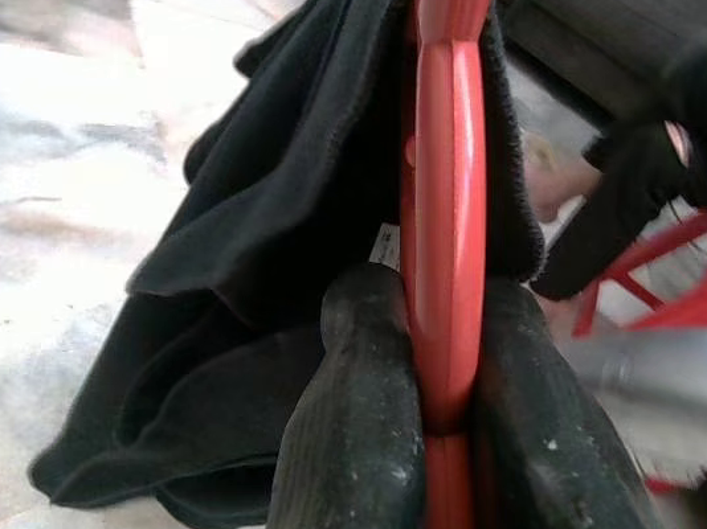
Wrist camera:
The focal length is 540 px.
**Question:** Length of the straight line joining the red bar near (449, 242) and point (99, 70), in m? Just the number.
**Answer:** 1.180

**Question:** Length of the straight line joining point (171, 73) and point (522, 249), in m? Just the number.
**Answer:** 1.176

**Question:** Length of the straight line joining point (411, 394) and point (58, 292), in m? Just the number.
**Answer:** 0.878

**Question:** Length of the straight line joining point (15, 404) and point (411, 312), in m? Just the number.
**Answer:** 0.816

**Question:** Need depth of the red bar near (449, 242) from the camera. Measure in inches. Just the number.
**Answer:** 2.5

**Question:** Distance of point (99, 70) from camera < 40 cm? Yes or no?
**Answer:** No.

